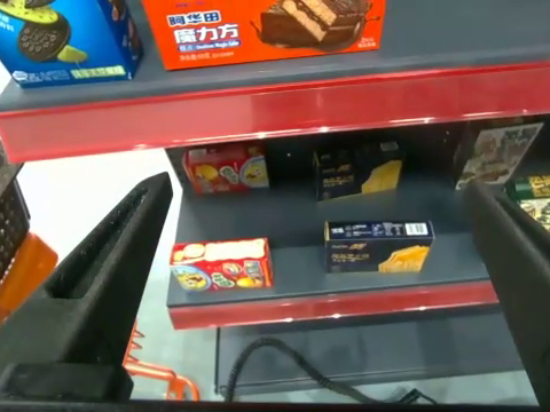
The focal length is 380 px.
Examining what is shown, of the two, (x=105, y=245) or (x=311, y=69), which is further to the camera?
(x=311, y=69)

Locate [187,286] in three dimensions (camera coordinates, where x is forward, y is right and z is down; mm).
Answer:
(629, -141, 131)

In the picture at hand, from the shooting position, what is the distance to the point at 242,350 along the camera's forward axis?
96.4 cm

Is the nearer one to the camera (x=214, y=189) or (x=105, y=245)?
(x=105, y=245)

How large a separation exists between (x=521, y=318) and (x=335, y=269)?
547 millimetres

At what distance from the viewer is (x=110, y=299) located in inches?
3.47

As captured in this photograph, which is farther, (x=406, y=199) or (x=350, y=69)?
(x=406, y=199)

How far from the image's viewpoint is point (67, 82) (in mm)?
301

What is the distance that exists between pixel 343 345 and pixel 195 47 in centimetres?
84.9

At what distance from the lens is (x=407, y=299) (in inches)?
25.35

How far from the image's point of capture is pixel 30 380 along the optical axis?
0.215 feet

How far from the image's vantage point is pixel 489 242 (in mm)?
109

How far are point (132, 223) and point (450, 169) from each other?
2.444 feet

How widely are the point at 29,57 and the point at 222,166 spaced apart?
431 mm

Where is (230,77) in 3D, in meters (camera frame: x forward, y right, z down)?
(0.285, -0.032, -0.096)

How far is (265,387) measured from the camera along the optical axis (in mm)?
926

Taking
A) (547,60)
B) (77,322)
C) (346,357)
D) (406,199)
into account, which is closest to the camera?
(77,322)

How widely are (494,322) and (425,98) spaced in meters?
0.895

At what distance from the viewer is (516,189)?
1.742ft

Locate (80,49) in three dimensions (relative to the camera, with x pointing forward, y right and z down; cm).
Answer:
(27.8, -13.8, -11.2)

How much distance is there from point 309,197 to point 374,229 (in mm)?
199

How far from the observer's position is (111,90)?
11.47 inches

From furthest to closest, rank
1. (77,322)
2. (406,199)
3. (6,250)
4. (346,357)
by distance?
(346,357)
(406,199)
(6,250)
(77,322)
